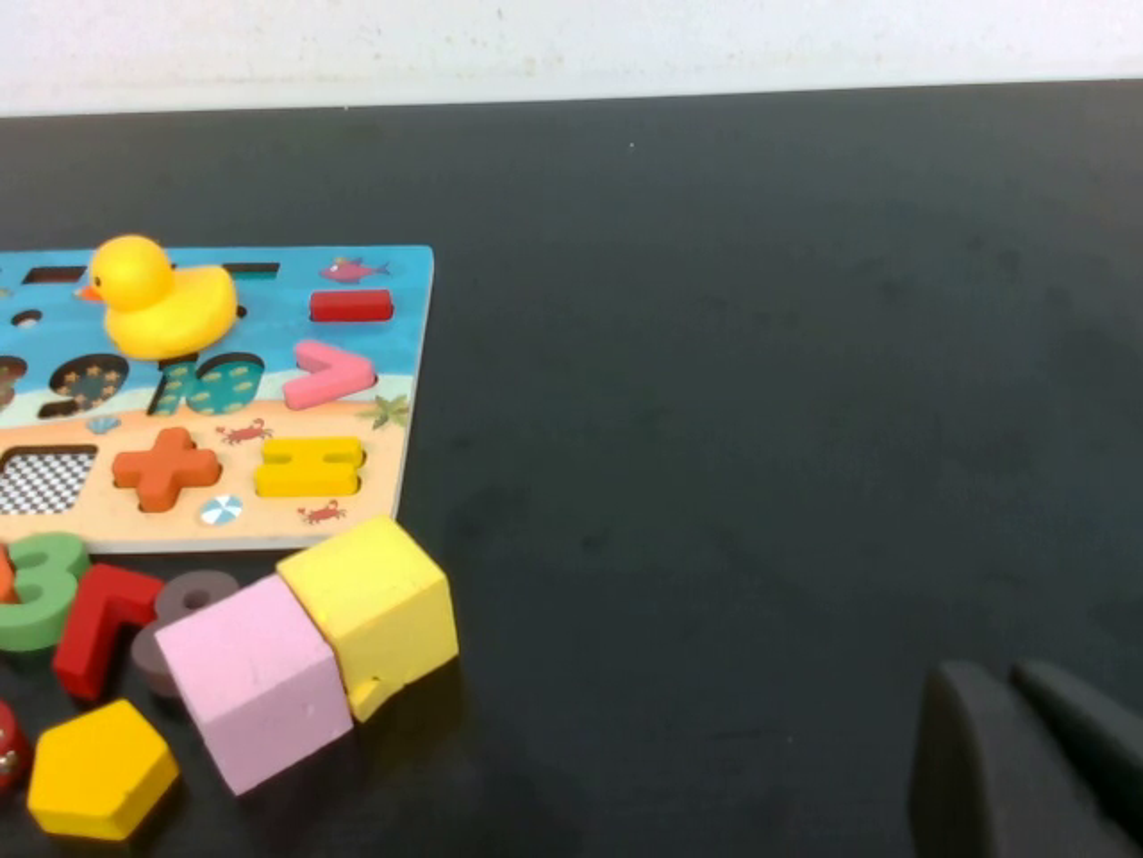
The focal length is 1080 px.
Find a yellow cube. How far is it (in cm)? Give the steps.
Pixel: (370, 614)
Endpoints: (341, 533), (417, 679)
Apparent span = sqrt((417 - 341)^2 + (679 - 533)^2) = 165 px
Physical span ≈ 4.6 cm
Distance = focal length * physical span / apparent span = 1080 * 4.6 / 165 = 30.1 cm
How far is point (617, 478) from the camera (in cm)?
36.1
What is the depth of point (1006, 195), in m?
0.489
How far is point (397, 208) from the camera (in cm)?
49.2
